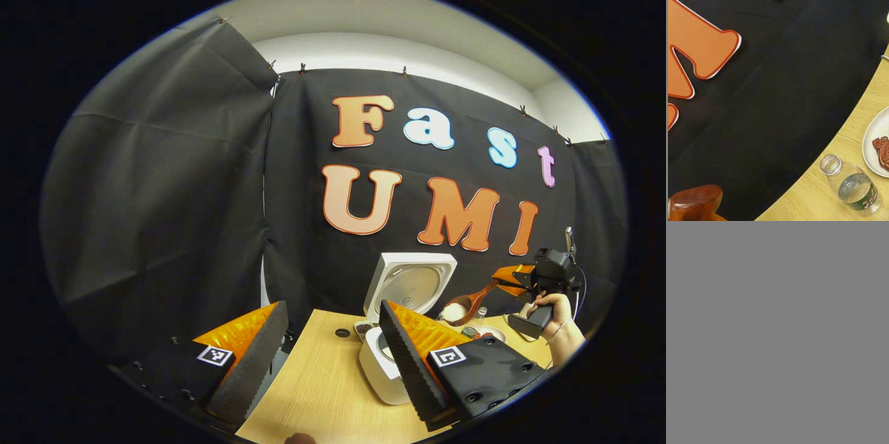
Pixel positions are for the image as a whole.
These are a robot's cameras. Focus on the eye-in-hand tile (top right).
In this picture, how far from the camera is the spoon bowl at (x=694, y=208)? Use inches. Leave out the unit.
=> 3.7
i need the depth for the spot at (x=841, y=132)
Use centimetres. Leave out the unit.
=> 65.6
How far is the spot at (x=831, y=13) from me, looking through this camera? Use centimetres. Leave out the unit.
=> 64.7
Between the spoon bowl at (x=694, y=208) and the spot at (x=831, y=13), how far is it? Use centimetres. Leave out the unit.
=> 72.4
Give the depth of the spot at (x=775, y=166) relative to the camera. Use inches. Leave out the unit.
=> 26.2
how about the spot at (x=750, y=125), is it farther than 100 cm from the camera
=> no
